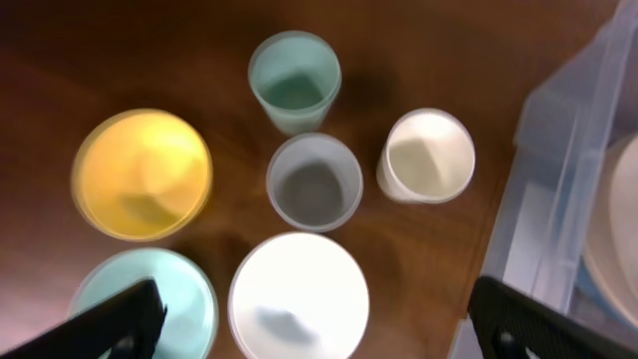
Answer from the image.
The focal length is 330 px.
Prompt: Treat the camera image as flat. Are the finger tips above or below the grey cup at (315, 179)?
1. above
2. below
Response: 2

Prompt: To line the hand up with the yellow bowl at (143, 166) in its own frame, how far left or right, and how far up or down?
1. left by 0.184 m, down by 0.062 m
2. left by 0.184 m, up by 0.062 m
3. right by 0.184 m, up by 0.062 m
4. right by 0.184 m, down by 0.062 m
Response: 1

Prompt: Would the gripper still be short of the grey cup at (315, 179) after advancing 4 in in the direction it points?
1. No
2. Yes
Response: 2

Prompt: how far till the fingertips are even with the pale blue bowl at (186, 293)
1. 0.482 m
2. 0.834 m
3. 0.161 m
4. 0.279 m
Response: 3

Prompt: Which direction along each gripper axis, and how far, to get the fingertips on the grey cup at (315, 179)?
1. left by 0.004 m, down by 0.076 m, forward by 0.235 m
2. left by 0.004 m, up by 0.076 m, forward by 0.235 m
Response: 1

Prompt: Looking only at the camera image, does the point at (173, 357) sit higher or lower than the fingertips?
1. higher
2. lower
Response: 2

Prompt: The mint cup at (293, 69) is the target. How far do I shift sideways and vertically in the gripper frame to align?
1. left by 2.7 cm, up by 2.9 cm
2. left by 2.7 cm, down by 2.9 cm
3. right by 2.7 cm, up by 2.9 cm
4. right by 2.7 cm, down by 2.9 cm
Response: 1

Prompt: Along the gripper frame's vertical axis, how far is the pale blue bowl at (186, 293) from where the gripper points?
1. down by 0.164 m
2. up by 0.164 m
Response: 1

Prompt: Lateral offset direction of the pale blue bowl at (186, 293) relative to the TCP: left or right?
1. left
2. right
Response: 1

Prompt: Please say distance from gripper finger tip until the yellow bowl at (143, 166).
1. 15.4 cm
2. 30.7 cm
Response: 2

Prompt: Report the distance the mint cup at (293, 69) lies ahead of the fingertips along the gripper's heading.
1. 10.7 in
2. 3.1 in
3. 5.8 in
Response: 1

